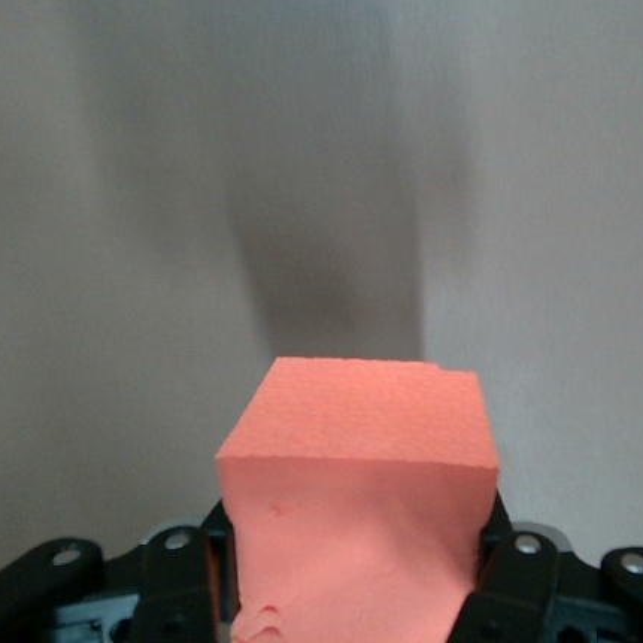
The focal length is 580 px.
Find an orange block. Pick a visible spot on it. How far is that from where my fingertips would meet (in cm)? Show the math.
Where the fingertips would meet: at (368, 510), depth ≈ 16.4 cm
Orange block: at (358, 464), depth ≈ 11.6 cm
Ahead = object depth - fingertip depth = 11.6 - 16.4 = -4.8 cm
Right of the fingertips ≈ 0.1 cm
Down from the fingertips ≈ -2.7 cm
Straight-line distance = √(ahead² + right² + down²) = √((-4.8)² + 0.1² + (-2.7)²) = 5.5 cm
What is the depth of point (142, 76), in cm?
22.0
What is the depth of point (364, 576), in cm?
12.1
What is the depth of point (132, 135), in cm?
22.4
